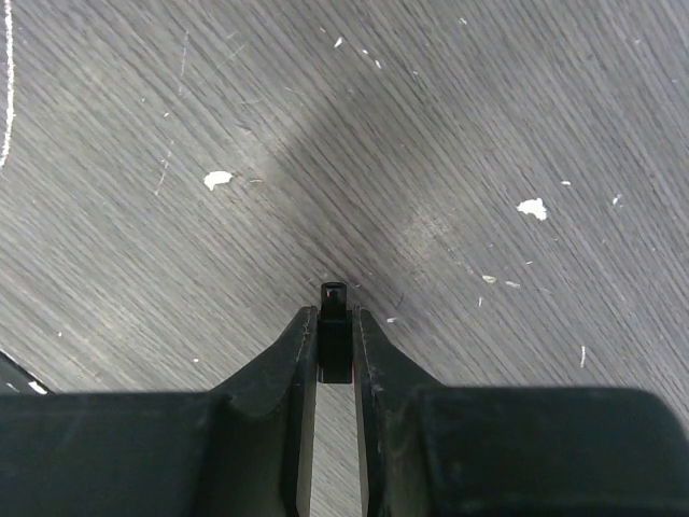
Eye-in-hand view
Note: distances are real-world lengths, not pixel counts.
Q1. I'd like to know the distance between pixel (x=417, y=69) and pixel (x=166, y=205).
A1. 9.2 cm

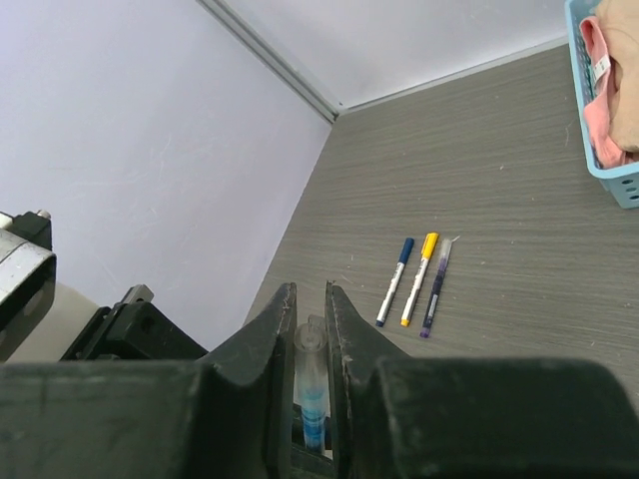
Q2. I'd like to know the distance between pixel (x=530, y=242) and pixel (x=452, y=116).
A2. 29.2 cm

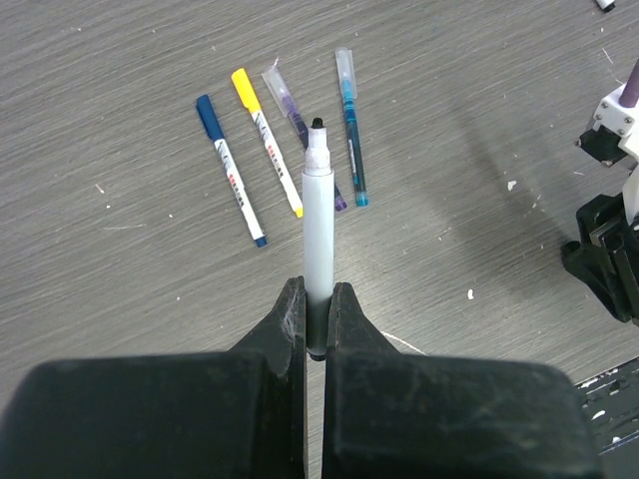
Q3. I'd like to know the distance between pixel (x=345, y=57) and pixel (x=561, y=464).
A3. 36.2 cm

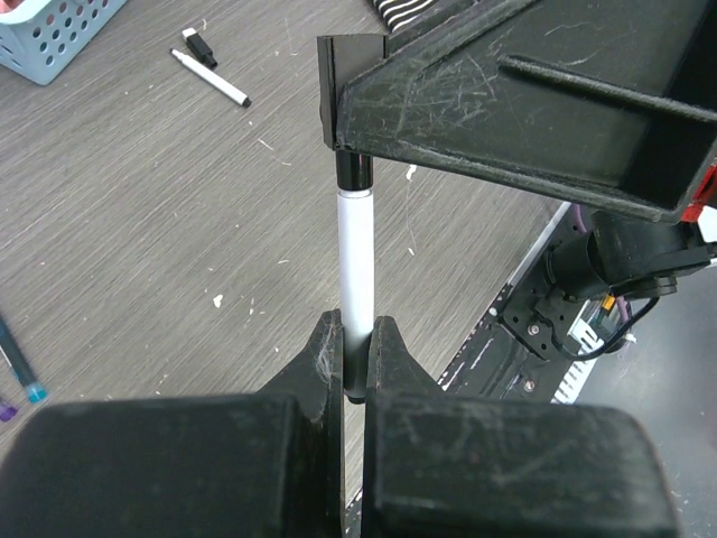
Q4. I'd like to know the distance between pixel (x=63, y=175) and pixel (x=147, y=324).
A4. 13.9 cm

